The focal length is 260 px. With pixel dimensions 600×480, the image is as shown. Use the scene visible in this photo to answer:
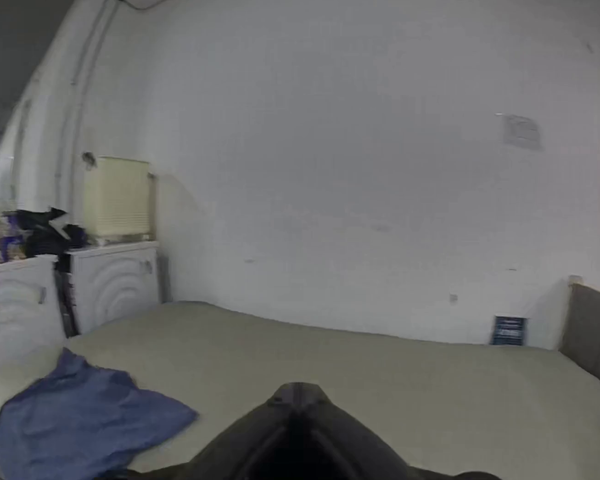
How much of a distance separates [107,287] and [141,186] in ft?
2.13

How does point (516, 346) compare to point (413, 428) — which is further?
point (516, 346)

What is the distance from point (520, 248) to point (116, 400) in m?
1.55

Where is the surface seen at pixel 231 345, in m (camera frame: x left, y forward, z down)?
(0.262, 0.910, 0.393)

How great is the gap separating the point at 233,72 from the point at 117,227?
111.0 centimetres

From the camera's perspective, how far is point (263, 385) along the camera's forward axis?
665mm

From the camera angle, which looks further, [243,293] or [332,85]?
[243,293]

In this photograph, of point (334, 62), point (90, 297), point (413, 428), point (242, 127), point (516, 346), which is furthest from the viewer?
point (242, 127)

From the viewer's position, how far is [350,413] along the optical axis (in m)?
0.54

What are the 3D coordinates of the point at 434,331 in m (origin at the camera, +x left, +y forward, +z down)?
(-0.605, 1.020, 0.399)

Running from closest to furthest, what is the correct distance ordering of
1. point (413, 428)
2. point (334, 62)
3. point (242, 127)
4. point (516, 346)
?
1. point (413, 428)
2. point (516, 346)
3. point (334, 62)
4. point (242, 127)

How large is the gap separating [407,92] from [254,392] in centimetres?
132.8

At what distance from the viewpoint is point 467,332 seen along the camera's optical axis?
38.04 inches

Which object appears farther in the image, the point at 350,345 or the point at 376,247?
the point at 376,247

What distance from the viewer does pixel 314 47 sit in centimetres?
116.0

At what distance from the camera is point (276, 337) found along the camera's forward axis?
39.81 inches

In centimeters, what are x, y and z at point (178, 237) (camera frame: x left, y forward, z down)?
(74.8, 150.2, -2.8)

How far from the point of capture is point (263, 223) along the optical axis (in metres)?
1.29

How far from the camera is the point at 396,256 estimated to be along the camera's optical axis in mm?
1078

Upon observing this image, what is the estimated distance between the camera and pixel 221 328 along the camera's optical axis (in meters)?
1.07

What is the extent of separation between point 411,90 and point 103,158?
5.223 feet

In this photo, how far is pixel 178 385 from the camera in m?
0.61

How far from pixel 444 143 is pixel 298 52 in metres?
0.88
